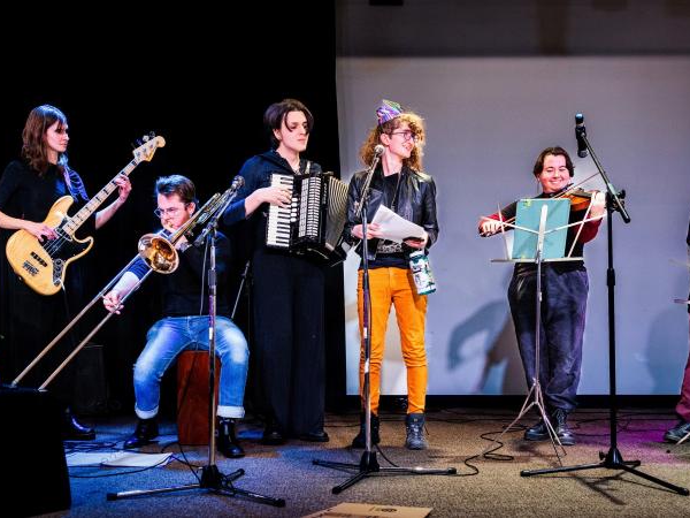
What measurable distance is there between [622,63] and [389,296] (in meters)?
3.03

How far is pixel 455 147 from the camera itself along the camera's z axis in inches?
236

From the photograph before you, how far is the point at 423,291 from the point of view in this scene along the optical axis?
412 centimetres

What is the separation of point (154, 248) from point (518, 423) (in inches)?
110

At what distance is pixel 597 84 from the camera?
5.96 meters

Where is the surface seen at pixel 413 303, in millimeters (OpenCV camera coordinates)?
(383, 248, 4360)

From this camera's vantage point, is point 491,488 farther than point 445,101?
No

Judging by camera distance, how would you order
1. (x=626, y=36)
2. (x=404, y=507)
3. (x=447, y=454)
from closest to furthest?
(x=404, y=507)
(x=447, y=454)
(x=626, y=36)

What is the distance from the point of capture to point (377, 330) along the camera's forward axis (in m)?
4.33

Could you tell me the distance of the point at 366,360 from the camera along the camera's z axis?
3.46m

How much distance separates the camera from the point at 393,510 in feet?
9.94

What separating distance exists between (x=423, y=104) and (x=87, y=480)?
12.1 ft

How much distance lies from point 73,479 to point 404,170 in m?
2.37

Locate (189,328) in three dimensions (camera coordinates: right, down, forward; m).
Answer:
(-0.90, 0.40, 4.56)

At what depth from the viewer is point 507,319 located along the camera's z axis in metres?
5.95

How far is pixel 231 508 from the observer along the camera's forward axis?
10.6 ft

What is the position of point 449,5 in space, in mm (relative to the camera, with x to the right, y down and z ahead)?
(805, -1961, 6010)

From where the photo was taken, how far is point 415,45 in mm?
6011

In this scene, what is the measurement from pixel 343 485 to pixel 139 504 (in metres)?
0.86

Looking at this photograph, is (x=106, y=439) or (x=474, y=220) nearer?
(x=106, y=439)

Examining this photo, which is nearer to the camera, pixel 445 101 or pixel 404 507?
pixel 404 507

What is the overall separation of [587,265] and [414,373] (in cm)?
221

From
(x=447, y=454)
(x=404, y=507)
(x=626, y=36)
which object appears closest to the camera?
(x=404, y=507)
